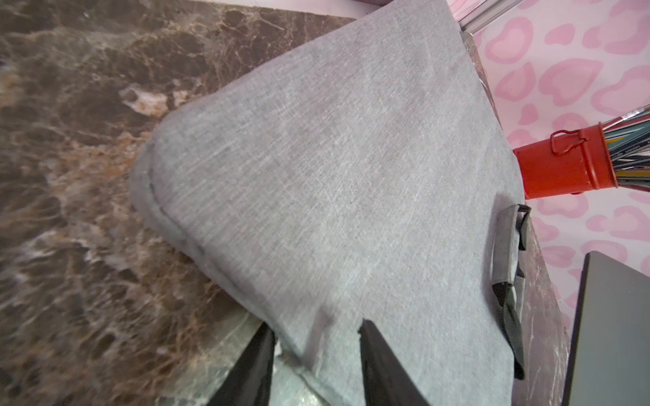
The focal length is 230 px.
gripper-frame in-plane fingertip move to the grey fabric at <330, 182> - 0.6 cm to the right / 4.5 cm up.
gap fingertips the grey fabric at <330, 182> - 6.3 cm.
